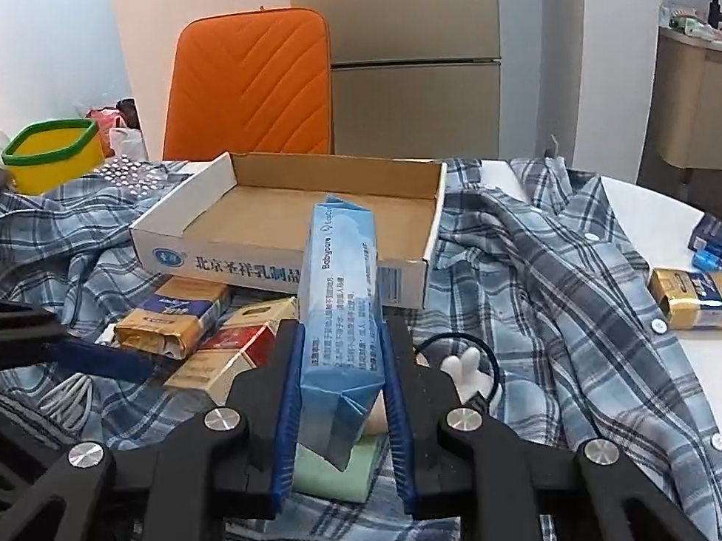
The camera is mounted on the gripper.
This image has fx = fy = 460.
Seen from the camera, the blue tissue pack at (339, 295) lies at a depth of 11.9 centimeters.
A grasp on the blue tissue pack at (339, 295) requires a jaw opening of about 1.8 centimeters.
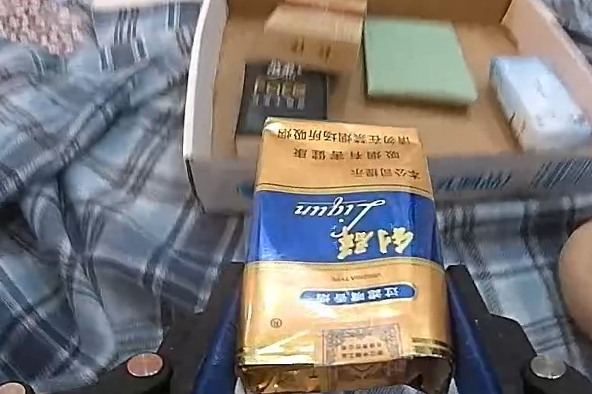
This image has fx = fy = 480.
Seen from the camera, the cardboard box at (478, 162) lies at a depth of 22.1 centimeters.
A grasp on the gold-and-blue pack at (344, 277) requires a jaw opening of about 4.7 centimeters.
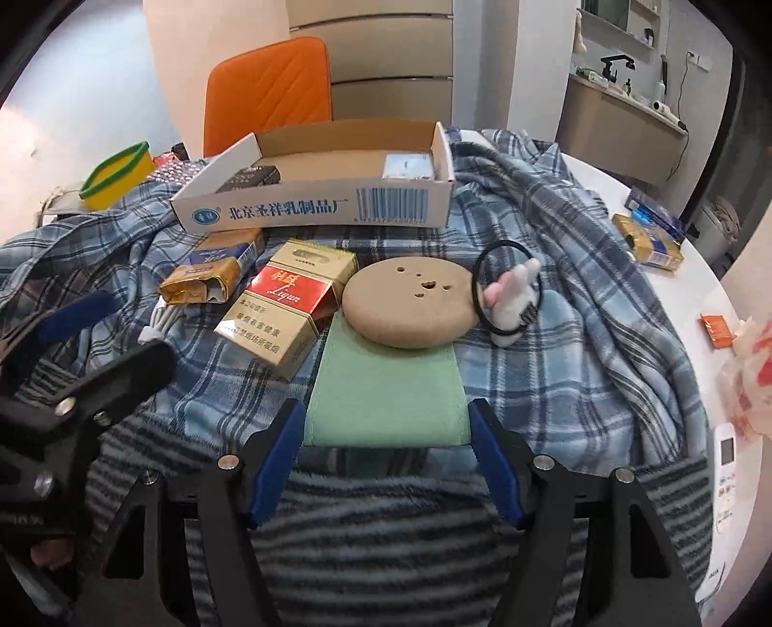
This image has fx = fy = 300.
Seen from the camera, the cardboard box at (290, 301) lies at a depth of 16.5 centimeters.
